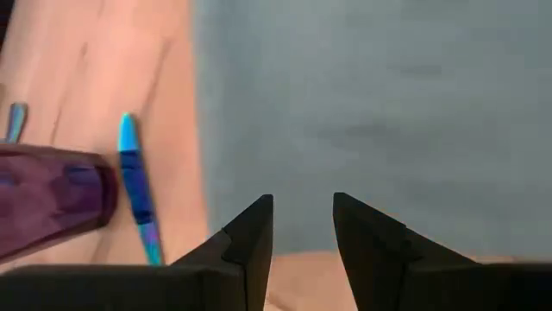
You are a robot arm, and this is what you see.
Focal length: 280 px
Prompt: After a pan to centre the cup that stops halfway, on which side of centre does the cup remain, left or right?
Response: Left.

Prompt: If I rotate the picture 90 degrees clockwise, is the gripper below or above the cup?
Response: Below.

